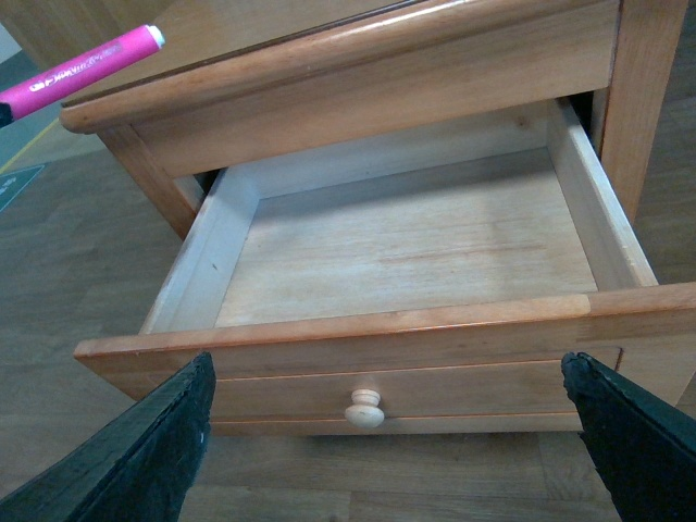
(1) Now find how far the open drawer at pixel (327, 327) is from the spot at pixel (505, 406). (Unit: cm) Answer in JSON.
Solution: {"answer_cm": 12.9}
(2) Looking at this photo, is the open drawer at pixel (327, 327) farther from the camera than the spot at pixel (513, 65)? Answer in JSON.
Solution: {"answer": false}
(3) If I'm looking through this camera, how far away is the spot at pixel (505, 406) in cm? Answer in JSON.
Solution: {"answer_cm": 27.6}
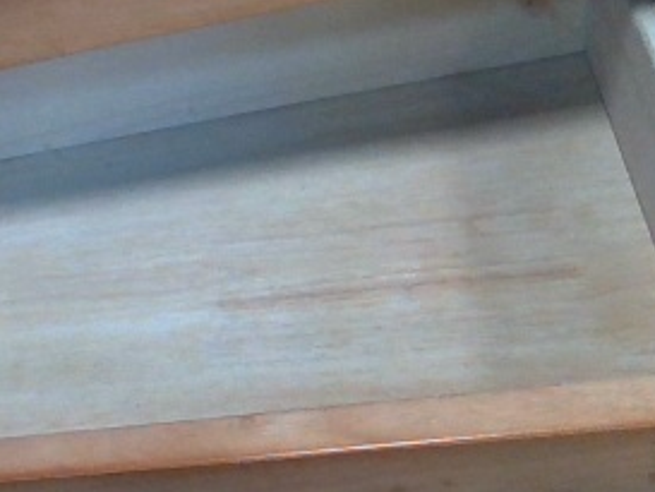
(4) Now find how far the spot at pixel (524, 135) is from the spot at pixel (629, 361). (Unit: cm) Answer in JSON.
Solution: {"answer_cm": 13.1}
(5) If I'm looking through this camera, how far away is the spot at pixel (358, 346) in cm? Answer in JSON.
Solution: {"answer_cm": 37.9}
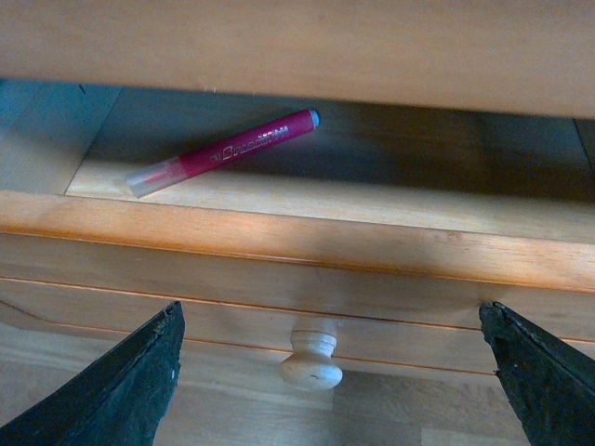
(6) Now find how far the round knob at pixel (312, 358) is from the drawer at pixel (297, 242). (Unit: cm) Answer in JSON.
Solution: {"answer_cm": 5.7}
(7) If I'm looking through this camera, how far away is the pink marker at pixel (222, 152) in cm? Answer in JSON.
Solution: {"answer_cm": 23.2}
